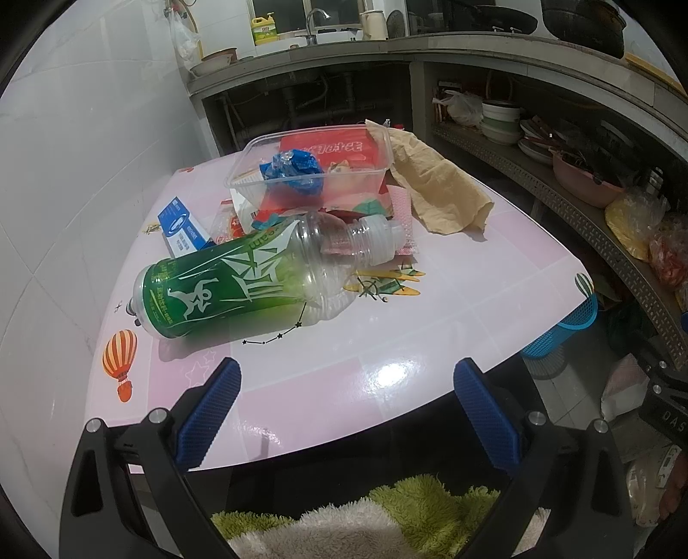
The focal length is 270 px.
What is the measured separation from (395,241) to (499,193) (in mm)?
1173

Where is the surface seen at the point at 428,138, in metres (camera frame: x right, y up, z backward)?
(0.384, 0.688, -1.022)

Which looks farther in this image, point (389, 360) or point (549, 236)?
point (549, 236)

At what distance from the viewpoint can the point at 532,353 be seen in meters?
0.57

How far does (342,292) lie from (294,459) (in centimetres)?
13.5

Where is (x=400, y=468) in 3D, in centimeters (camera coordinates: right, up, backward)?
(3.7, -11.9, -14.5)

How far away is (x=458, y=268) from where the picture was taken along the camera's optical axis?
0.742 feet

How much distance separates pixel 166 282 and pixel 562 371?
87.8cm

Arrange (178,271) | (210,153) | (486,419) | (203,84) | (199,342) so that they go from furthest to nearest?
(210,153) → (203,84) → (199,342) → (178,271) → (486,419)

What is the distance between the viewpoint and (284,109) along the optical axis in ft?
4.24

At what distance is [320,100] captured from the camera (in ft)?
4.04

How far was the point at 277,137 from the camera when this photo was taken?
31.4cm

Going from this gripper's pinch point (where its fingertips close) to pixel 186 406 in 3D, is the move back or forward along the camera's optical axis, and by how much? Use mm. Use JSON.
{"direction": "back", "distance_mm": 60}

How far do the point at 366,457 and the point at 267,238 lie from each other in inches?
6.49

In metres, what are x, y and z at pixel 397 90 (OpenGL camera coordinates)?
(0.316, 1.198, -1.244)

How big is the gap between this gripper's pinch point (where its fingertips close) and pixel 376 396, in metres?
0.05

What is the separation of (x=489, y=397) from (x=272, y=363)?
0.491 feet

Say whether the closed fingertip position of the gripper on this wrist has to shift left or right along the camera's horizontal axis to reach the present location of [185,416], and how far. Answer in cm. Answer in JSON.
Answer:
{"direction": "left", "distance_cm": 4.9}

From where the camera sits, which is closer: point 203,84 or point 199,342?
point 199,342

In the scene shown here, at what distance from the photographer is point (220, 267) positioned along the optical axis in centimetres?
17.3

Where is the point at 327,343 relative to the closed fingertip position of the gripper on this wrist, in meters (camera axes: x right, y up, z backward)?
(-0.013, -0.005, -0.061)

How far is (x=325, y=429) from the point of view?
148 millimetres

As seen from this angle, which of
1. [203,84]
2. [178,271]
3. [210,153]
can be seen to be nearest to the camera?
[178,271]

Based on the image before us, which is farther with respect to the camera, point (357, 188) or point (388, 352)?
point (357, 188)

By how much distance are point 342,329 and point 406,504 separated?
0.14 m

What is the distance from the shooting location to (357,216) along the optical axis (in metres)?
0.21

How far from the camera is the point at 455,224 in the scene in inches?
10.39
